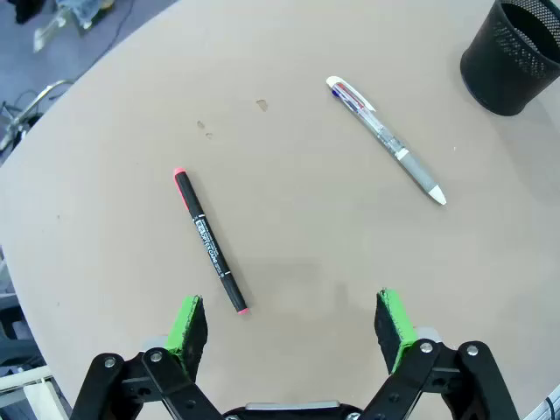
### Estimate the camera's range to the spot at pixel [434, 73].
24.5 centimeters.

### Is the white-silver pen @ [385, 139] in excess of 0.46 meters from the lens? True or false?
False.

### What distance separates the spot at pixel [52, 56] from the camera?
138.2 centimeters.

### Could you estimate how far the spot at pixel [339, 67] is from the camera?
25.8 centimeters.

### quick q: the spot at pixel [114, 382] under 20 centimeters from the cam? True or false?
True.

